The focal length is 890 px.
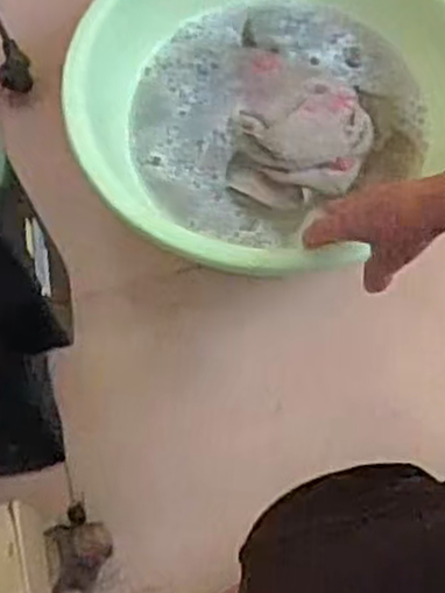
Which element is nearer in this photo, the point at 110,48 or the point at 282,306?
the point at 282,306

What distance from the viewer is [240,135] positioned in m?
0.842

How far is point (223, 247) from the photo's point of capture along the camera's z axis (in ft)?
2.286

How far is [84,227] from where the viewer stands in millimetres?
836

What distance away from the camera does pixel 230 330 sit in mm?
786

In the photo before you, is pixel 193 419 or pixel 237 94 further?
pixel 237 94

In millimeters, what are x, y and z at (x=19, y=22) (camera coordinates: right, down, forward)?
(-308, -415, 1338)

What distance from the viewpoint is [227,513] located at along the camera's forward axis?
755 millimetres

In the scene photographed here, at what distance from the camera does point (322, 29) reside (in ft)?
2.888

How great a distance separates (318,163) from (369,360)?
193 millimetres

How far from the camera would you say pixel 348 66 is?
0.869m

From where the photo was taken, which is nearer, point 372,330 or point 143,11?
point 372,330

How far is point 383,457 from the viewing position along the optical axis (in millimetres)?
773

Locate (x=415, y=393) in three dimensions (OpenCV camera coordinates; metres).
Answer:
(0.168, 0.084, 0.774)

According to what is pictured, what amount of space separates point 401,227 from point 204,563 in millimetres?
345

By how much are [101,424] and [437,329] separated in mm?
299

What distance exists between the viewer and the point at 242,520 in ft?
2.471

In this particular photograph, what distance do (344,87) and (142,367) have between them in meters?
0.331

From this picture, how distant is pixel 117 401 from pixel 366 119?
35.6 centimetres

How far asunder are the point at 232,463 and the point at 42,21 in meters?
0.923

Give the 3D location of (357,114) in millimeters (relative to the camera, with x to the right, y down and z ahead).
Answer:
(130, -176, 840)
